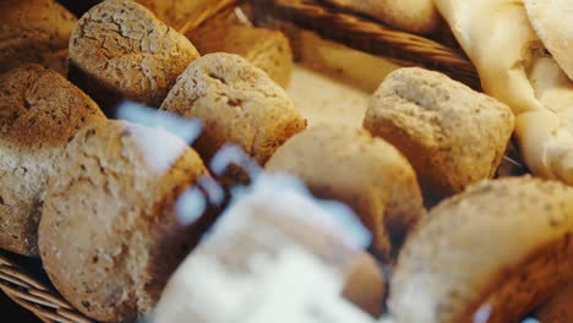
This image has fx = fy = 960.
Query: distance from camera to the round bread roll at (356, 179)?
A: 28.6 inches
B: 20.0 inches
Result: B: 20.0 inches
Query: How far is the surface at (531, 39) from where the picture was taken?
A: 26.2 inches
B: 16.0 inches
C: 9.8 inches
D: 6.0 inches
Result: A: 26.2 inches
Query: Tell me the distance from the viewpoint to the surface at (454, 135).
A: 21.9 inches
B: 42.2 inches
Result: A: 21.9 inches
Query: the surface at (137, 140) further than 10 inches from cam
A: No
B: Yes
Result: B: Yes
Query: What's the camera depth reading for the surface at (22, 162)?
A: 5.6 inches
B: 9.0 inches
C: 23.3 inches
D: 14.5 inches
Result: C: 23.3 inches
